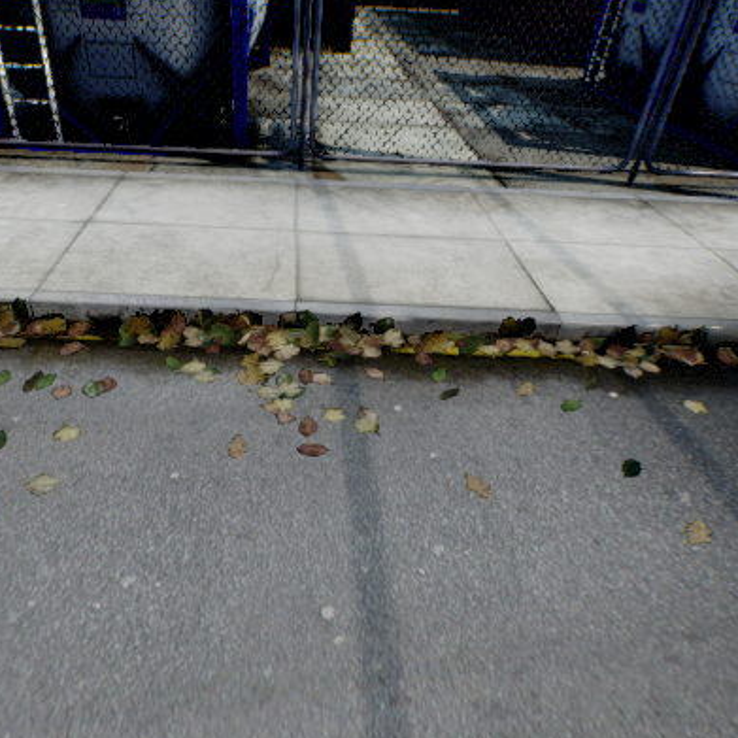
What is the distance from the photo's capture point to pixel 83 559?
2.53 m

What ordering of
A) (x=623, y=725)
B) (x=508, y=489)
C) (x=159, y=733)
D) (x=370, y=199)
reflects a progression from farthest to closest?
(x=370, y=199), (x=508, y=489), (x=623, y=725), (x=159, y=733)

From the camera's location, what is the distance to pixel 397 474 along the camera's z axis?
10.7 ft

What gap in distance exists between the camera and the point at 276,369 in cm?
392

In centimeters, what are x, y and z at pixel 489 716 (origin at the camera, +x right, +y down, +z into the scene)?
(43, 129, 225)

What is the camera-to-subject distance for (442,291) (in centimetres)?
472

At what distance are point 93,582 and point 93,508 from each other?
17.3 inches

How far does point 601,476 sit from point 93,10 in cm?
654

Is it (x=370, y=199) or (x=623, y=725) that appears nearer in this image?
(x=623, y=725)

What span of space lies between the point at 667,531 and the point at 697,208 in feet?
16.2

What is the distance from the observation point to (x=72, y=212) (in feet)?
17.5

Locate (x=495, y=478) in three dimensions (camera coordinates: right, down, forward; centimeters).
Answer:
(65, 60, 334)

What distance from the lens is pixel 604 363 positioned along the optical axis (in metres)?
4.45

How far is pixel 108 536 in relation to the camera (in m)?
2.65

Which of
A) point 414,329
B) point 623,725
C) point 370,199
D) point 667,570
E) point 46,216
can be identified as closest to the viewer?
point 623,725

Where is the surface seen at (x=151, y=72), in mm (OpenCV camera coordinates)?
(-2426, -3256, 6572)

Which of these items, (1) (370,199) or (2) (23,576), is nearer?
(2) (23,576)

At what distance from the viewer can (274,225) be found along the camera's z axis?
5515 mm

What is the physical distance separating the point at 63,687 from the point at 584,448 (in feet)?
9.62

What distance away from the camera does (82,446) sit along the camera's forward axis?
3.12 meters

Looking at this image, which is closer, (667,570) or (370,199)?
(667,570)

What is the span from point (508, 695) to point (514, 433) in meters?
1.65

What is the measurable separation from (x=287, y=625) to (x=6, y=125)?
692 centimetres
